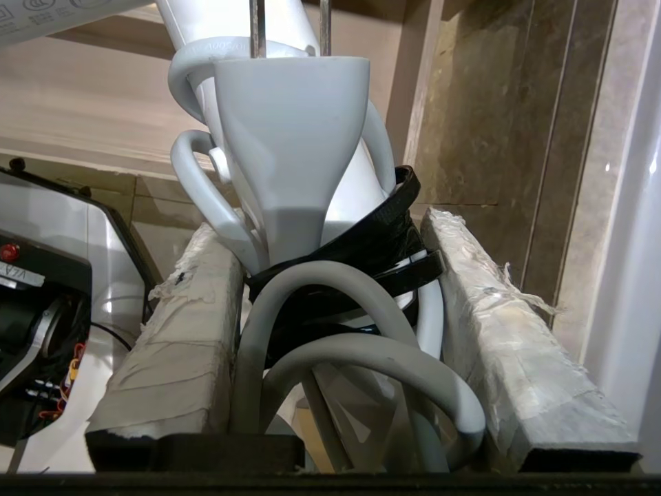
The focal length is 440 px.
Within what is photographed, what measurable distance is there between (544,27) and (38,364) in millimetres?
927

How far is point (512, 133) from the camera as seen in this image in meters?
0.584

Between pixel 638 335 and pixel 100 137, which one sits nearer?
pixel 638 335

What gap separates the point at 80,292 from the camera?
27.06 inches

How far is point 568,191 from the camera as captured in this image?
475mm

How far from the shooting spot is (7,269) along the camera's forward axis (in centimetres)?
65.2

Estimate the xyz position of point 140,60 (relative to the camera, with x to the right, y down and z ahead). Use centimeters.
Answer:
(-28.5, -28.0, 64.1)

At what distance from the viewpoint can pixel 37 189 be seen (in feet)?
2.106

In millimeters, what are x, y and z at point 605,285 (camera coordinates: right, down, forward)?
(282, 39, 470)

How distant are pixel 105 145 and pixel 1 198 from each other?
178 mm

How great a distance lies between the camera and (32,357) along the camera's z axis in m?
0.710

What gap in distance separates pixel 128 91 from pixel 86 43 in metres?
0.088

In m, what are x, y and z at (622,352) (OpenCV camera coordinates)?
(0.293, 0.105, 0.460)

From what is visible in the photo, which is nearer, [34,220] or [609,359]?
[609,359]

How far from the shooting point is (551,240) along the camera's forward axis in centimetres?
49.0

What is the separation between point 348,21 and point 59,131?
474 millimetres

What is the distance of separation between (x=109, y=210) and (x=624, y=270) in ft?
2.270

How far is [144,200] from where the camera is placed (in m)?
0.897

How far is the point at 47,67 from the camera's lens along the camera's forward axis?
0.616m

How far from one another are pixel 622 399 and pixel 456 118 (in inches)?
18.49

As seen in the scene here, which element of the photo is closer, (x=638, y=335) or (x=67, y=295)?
(x=638, y=335)
